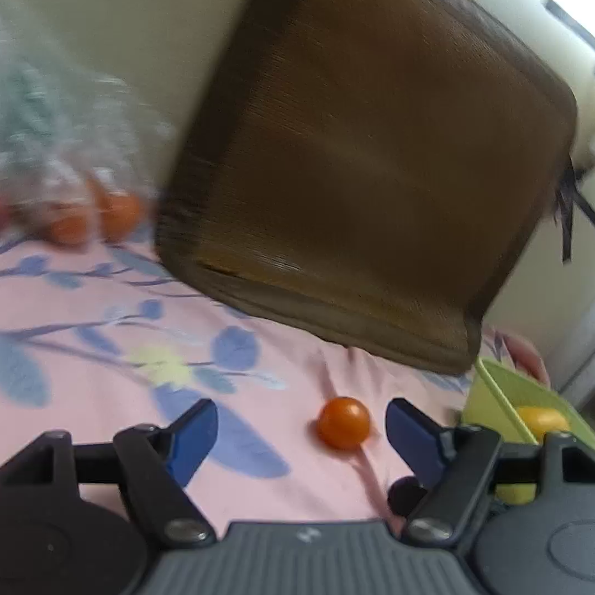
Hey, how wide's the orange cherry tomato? 3.1 centimeters
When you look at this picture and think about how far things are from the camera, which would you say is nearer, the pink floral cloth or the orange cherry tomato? the pink floral cloth
